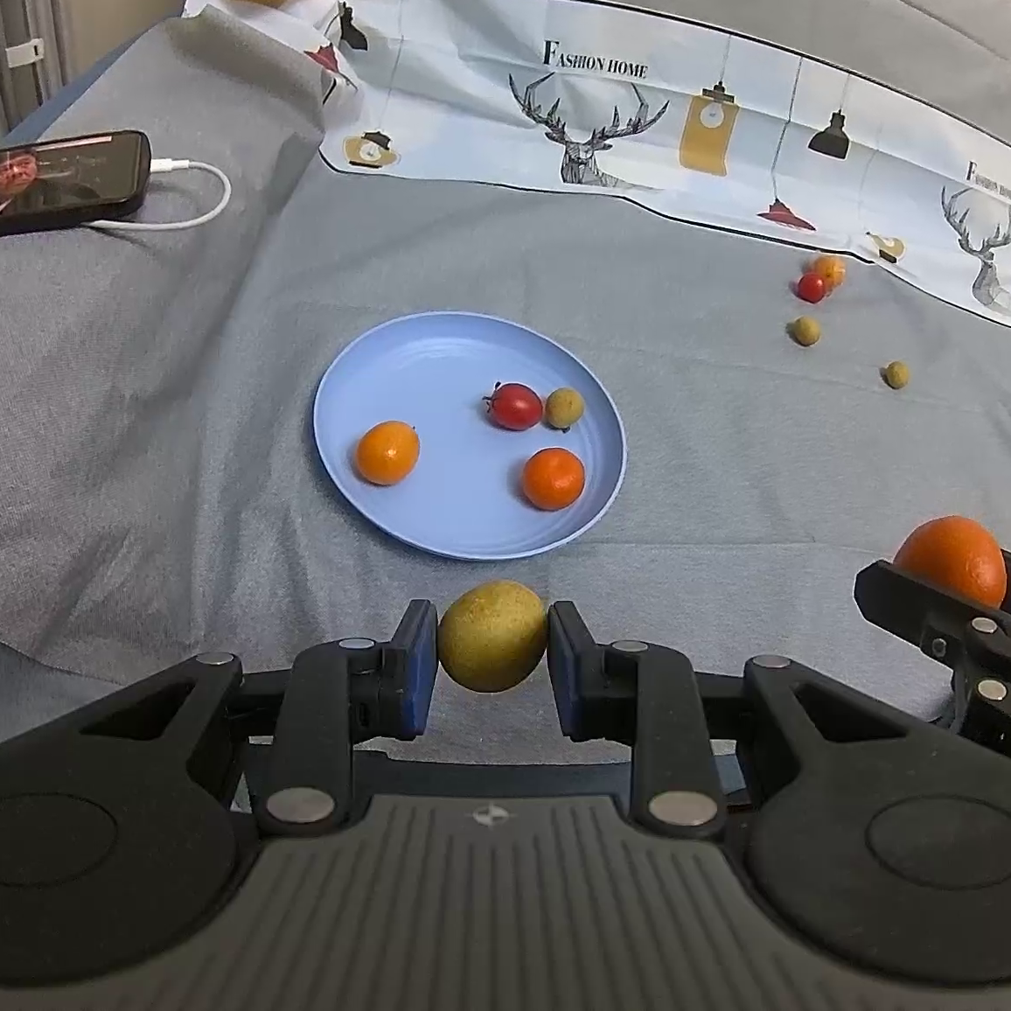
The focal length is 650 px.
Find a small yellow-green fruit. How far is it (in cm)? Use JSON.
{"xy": [565, 406], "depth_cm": 41.6}
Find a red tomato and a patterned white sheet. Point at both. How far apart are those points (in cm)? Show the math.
Red tomato: at (515, 406), depth ≈ 40.5 cm
Patterned white sheet: at (690, 120), depth ≈ 65.7 cm
Gap in the image plane ≈ 41.7 cm
Depth gap = 65.7 − 40.5 = 25.2 cm
Distance = √(gap in the image plane² + depth gap²) = √(41.7² + 25.2²) = 48.7 cm
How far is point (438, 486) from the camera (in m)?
0.381
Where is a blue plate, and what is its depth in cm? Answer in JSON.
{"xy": [428, 365], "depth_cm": 43.3}
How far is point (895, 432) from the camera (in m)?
0.498
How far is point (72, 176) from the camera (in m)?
0.256
